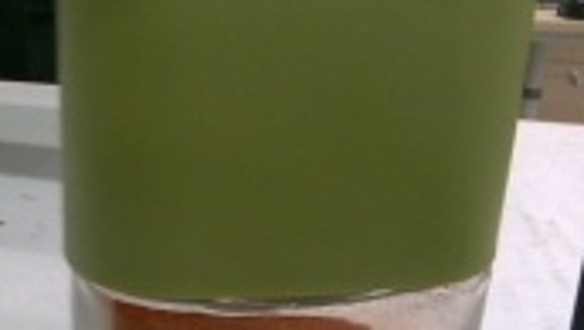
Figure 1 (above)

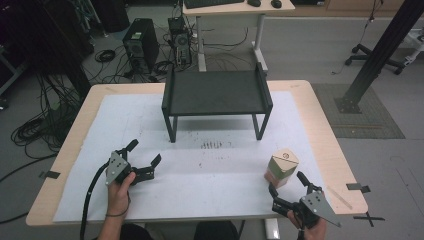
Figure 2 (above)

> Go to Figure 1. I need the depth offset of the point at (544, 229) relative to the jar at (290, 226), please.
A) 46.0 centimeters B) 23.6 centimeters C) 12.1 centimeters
B)
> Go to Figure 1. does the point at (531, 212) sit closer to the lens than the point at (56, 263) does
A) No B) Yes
A)
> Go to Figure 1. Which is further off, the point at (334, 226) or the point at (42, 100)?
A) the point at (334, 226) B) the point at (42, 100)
B)
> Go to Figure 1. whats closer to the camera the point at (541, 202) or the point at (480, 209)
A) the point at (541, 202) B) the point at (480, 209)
B)
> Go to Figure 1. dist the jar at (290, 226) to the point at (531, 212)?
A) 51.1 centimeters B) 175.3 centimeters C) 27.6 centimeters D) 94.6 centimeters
C)
